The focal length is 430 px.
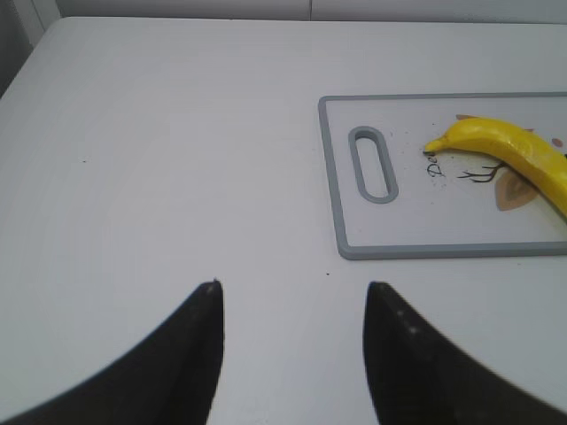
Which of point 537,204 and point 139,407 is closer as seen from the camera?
point 139,407

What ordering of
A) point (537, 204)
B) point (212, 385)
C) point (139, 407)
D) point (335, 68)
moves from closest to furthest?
point (139, 407) < point (212, 385) < point (537, 204) < point (335, 68)

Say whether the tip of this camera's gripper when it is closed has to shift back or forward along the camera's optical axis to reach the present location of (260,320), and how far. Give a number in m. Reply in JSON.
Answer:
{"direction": "forward", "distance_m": 0.236}

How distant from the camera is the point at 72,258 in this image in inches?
15.42

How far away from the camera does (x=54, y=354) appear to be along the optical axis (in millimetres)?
336

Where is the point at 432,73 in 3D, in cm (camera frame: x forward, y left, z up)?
(57.5, -19.3, 16.7)

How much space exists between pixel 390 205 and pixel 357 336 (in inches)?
5.40

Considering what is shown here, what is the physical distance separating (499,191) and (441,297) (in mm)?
140

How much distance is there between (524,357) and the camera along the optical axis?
1.113ft

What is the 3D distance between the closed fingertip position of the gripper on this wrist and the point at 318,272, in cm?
26.7

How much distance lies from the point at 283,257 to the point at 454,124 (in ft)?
0.777

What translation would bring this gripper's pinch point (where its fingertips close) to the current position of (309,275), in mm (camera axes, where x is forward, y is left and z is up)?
(262, -19, -34)

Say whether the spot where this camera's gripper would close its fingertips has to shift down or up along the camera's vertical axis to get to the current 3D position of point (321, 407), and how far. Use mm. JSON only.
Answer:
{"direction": "down", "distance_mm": 116}

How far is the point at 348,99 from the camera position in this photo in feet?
1.741

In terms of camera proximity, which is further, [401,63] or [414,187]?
[401,63]

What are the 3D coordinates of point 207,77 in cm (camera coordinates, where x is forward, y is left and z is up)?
(56.7, 10.2, 16.0)

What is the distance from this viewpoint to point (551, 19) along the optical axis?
65.8 centimetres

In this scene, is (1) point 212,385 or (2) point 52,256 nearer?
(1) point 212,385

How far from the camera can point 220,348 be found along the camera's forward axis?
0.382 feet

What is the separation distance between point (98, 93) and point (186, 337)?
0.526 m

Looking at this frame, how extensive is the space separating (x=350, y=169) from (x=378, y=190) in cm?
3.8

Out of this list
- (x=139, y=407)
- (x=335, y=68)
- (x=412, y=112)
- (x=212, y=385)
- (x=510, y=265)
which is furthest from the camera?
(x=335, y=68)

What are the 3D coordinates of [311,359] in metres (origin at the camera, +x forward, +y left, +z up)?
(0.336, -0.020, -0.123)

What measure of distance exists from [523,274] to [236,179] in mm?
283

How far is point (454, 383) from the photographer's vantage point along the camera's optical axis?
72mm

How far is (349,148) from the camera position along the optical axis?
0.477m

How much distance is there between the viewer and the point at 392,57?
59.5 centimetres
